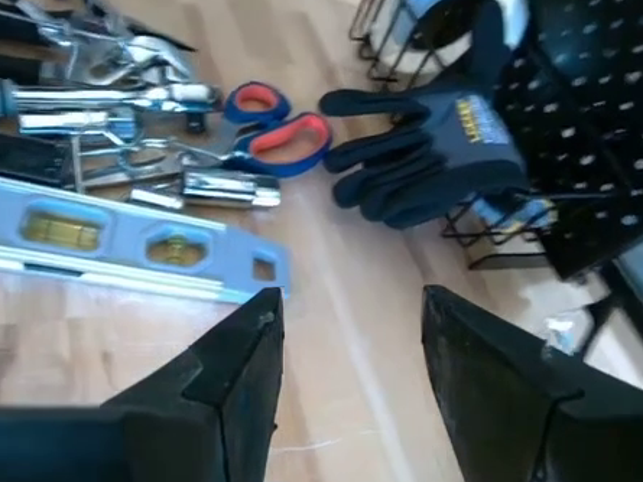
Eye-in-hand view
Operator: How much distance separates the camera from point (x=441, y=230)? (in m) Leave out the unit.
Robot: 0.352
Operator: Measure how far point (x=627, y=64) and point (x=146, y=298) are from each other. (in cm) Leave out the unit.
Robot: 33.6
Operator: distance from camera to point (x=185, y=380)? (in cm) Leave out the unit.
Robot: 6.3
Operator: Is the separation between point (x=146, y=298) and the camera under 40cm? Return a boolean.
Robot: True
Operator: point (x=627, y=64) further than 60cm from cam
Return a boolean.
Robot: False
